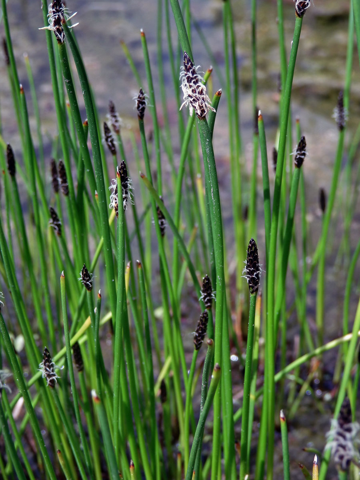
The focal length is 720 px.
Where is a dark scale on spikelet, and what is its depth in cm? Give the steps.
Position in the image: (252, 268)
Edges: (252, 238), (253, 294)
Size in the image = sqrt((253 - 252)^2 + (294 - 238)^2) = 56 px
True size ≈ 1.5 cm
Depth = focal length * true size / size in the image = 720 * 1.5 / 56 = 19.3 cm
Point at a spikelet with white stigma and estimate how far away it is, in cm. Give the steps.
Position in the image: (194, 89)
Edges: (184, 52), (202, 117)
Size in the image = sqrt((202 - 184)^2 + (117 - 52)^2) = 67 px
True size ≈ 1.7 cm
Depth = focal length * true size / size in the image = 720 * 1.7 / 67 = 18.3 cm
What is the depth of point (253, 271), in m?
0.193
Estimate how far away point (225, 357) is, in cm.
22.3
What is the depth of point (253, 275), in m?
0.194
